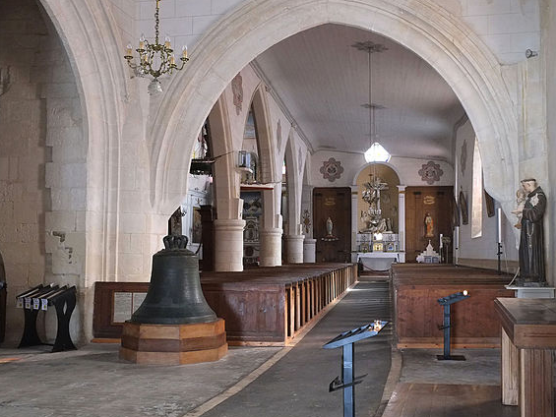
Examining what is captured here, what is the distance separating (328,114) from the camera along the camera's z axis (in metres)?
18.1

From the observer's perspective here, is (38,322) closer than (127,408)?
No

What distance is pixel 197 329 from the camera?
6.65 meters

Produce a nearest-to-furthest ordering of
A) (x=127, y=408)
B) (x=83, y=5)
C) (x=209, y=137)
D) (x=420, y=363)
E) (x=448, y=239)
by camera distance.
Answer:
1. (x=127, y=408)
2. (x=420, y=363)
3. (x=83, y=5)
4. (x=209, y=137)
5. (x=448, y=239)

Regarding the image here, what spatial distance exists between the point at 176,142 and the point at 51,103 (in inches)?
63.3

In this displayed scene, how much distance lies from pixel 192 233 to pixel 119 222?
12783 millimetres

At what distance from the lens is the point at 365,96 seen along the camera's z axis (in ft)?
51.3

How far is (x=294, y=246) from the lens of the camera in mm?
20580

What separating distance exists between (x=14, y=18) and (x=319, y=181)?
639 inches

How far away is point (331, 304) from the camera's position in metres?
13.0

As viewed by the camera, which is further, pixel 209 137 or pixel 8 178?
pixel 209 137

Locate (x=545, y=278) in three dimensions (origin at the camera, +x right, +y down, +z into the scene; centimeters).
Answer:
(283, 74, 698)

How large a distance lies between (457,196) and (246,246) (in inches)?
296

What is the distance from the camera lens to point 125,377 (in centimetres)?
595

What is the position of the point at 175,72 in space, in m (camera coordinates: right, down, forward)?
(-1.33, -1.77, 8.73)

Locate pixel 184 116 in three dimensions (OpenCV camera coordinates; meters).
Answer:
(-1.23, -1.21, 8.84)

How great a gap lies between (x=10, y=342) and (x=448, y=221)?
17.5 m

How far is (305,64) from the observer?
44.1 feet

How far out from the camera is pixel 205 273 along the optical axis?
34.0ft

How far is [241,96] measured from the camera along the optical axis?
43.8 feet

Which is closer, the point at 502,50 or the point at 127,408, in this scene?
the point at 127,408

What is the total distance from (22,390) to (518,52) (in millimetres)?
6392

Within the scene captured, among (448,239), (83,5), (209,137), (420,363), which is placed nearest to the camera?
(420,363)
